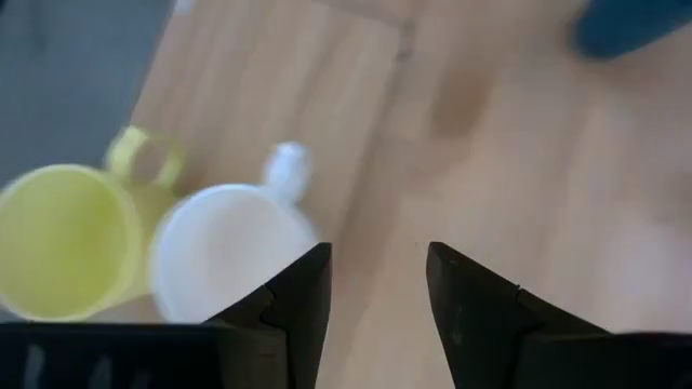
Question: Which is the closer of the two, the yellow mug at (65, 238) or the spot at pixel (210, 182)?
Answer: yellow mug at (65, 238)

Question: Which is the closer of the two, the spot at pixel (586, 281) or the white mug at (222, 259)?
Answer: white mug at (222, 259)

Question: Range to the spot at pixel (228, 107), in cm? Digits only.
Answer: 27.6

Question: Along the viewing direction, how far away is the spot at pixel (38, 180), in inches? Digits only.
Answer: 7.5

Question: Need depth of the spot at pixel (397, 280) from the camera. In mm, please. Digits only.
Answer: 308

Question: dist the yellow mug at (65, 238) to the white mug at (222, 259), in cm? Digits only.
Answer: 10.2

